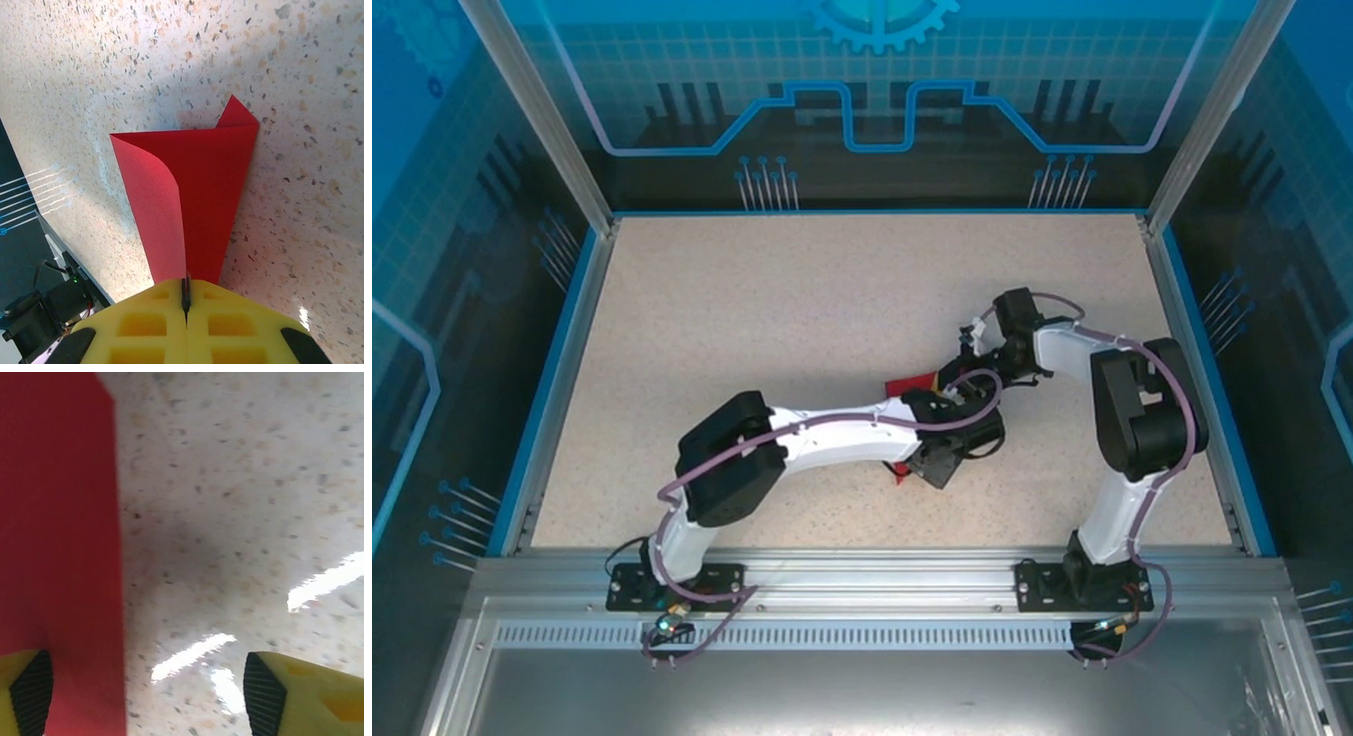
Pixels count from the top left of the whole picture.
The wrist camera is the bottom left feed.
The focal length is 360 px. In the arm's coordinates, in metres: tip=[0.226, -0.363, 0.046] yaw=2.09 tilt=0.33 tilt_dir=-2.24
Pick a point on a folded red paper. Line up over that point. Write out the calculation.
Folded red paper: at (4, 501)
Where the gripper would land: (159, 618)
Error right in the picture ≈ -0.055 m
Error up in the picture ≈ 0.041 m
Picture right, in the arm's axes = (cos(yaw), sin(yaw)) = (cos(2.09), sin(2.09)) = (-0.496, 0.868)
Picture up, in the arm's axes = (-sin(yaw), cos(yaw)) = (-0.868, -0.496)
Move = error right × picture right + error up × picture up = -0.055 × (-0.496, 0.868) + 0.041 × (-0.868, -0.496) = (-0.008, -0.068) m
Goal = tip + move = (0.226, -0.363) + (-0.008, -0.068) = (0.218, -0.431) m
Length of the move = √((-0.008)² + (-0.068)²) = 0.068 m
Lined up already (within 0.02 m)? 0.068 ≥ 0.02, so no
